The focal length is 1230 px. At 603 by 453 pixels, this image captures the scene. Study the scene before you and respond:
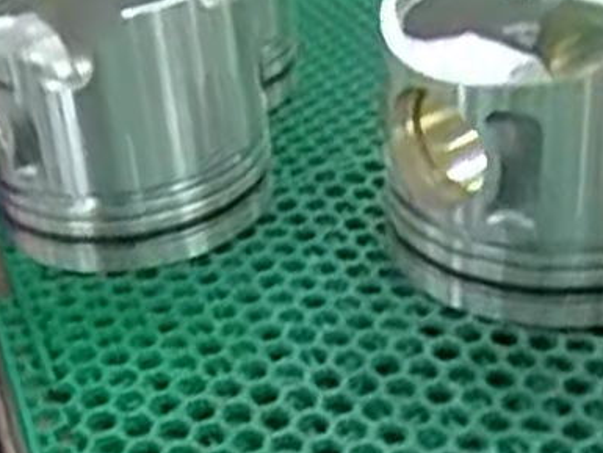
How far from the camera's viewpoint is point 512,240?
0.418 metres

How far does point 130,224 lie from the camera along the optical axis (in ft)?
1.488

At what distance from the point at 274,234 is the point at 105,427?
11.5cm

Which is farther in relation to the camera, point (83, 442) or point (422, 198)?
point (422, 198)

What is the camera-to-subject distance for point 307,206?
0.482m

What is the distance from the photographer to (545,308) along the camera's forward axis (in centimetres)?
42.1

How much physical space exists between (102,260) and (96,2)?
110 millimetres

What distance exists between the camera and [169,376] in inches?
15.77

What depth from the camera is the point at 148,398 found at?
1.287ft

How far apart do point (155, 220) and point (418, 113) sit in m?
0.108

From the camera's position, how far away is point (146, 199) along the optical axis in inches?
17.79

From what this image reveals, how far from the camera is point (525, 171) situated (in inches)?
15.24

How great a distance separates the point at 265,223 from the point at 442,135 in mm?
85

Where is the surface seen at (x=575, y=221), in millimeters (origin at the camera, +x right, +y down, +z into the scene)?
(88, -2, 409)

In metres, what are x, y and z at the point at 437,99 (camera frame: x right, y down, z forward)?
(0.045, -0.042, 0.415)

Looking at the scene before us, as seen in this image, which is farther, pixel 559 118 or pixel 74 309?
pixel 74 309

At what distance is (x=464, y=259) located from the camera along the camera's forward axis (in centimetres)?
43.6

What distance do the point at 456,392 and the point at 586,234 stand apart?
2.70 inches

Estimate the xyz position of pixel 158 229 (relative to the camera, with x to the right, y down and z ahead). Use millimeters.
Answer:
(-53, 1, 456)

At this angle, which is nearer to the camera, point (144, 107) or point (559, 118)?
point (559, 118)

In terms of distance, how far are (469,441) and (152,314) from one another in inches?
4.76
